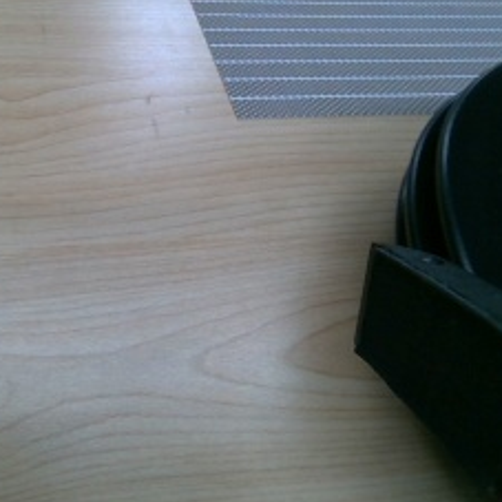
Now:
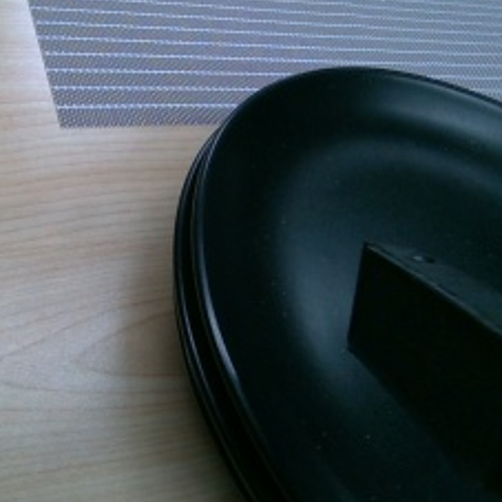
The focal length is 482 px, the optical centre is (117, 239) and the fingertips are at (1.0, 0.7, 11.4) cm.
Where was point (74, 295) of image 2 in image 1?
[273, 289]
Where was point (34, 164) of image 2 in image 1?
[215, 156]
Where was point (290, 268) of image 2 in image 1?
out of view
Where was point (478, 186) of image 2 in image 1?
out of view
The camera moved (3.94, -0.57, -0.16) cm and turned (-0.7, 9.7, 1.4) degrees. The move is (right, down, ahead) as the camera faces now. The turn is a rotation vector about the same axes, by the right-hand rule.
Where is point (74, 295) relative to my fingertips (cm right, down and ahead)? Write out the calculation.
In image 1: (273, 289)
Lens distortion: small
Corrected for the turn = (273, 289) rotated by (0.7, -9.7, -1.4) degrees = (188, 279)
Shift in x = 188 - 74 = 114 px
Pixels from centre = 188 - 117 = 71 px
Depth = (focal length * move right - pixels from centre * move ahead) / shift = (482 * 3.94 - 71 * (-0.16)) / 114 = (1899.08 - (-11.36)) / 114 = 1910.44 / 114 = 16.8 cm
Right of the camera = (x - centre x) * depth / focal length = (74 - 117) * 16.8 / 482 = -1.5 cm
Down from the camera = (y - centre y) * depth / focal length = (295 - 239) * 16.8 / 482 = 2.0 cm
From the fingertips = (right, down, depth) - fingertips = (-1.5, 2.0, 16.8) - (1.0, 0.7, 11.4) = (-2.5, 1.3, 5.4) cm
Between the fingers? no
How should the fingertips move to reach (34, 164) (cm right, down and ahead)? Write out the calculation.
In image 1: (215, 156)
Lens distortion: small
Corrected for the turn = (215, 156) rotated by (0.7, -9.7, -1.4) degrees = (130, 150)
Shift in x = 130 - 34 = 96 px
Pixels from centre = 130 - 117 = 13 px
Depth = (focal length * move right - pixels from centre * move ahead) / shift = (482 * 3.94 - 13 * (-0.16)) / 96 = (1899.08 - (-2.08)) / 96 = 1901.16 / 96 = 19.8 cm
Right of the camera = (x - centre x) * depth / focal length = (34 - 117) * 19.8 / 482 = -3.4 cm
Down from the camera = (y - centre y) * depth / focal length = (164 - 239) * 19.8 / 482 = -3.1 cm
From the fingertips = (right, down, depth) - fingertips = (-3.4, -3.1, 19.8) - (1.0, 0.7, 11.4) = (-4.4, -3.8, 8.4) cm
Between the fingers? no
